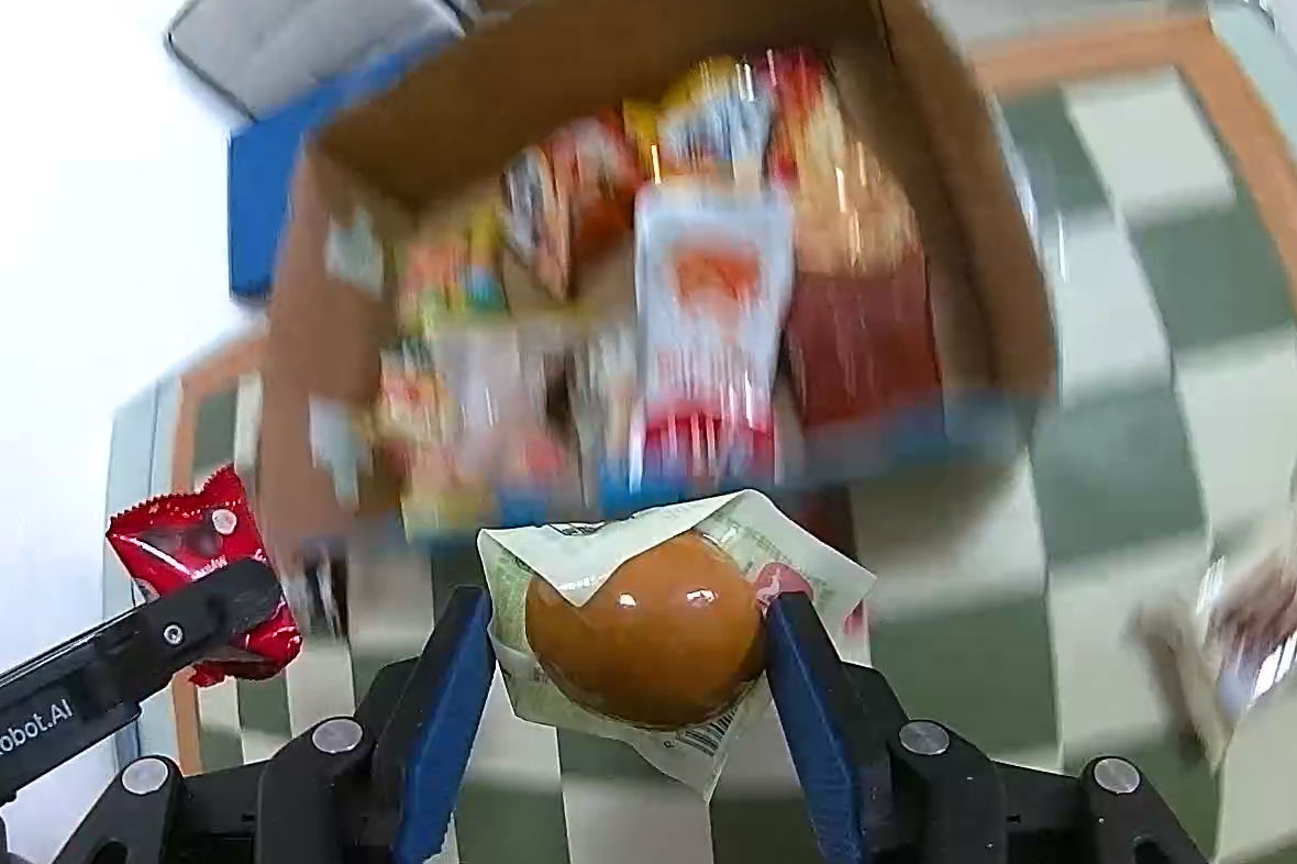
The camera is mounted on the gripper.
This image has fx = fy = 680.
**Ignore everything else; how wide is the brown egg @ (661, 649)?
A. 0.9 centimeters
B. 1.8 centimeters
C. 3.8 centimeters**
C.

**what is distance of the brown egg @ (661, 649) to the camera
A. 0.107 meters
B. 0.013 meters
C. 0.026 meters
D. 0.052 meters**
A.

